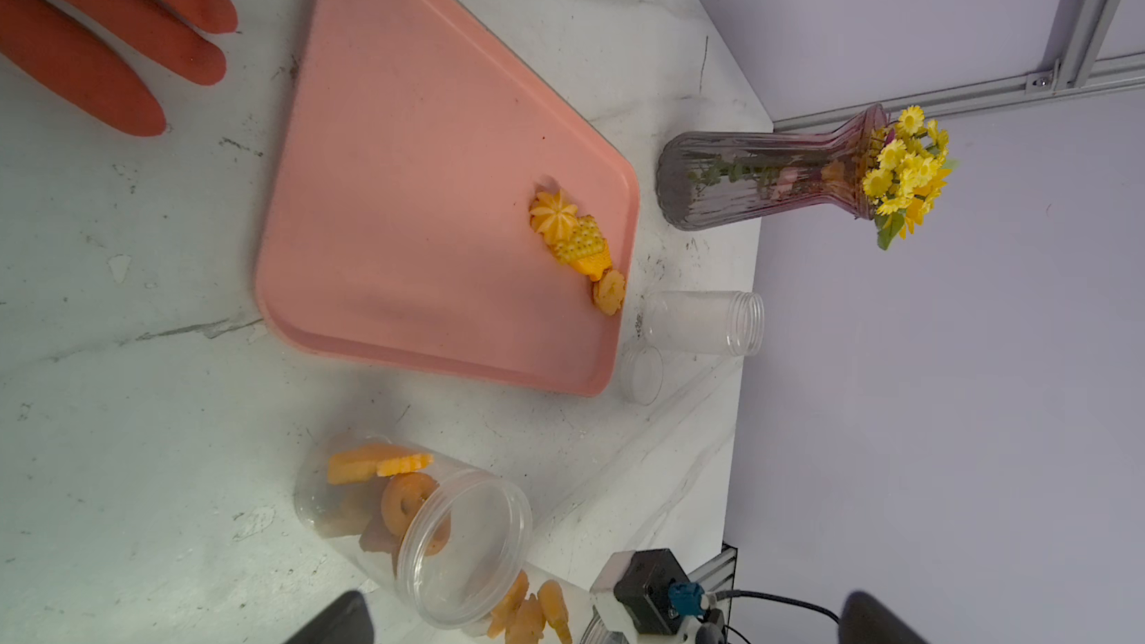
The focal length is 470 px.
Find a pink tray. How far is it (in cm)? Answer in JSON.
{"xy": [408, 269], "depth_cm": 29.9}
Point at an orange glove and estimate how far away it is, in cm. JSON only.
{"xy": [95, 70], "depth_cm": 17.7}
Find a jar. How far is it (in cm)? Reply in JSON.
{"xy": [431, 528], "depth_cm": 19.6}
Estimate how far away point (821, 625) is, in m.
0.77
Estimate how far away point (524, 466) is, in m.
0.41
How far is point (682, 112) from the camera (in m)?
0.56
